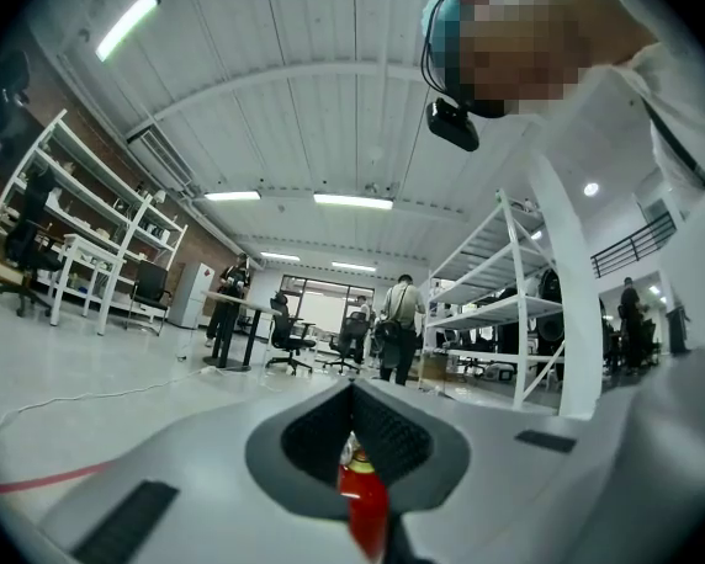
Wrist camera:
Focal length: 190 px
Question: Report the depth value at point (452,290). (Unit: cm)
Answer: 223.3 centimetres.

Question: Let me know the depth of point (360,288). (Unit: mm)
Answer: 5213 millimetres.

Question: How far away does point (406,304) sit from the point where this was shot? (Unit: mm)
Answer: 2051 millimetres.

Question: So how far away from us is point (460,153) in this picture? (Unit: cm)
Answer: 184.1 centimetres.

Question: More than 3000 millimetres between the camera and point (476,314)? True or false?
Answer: False.

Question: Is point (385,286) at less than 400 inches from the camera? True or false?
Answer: True.

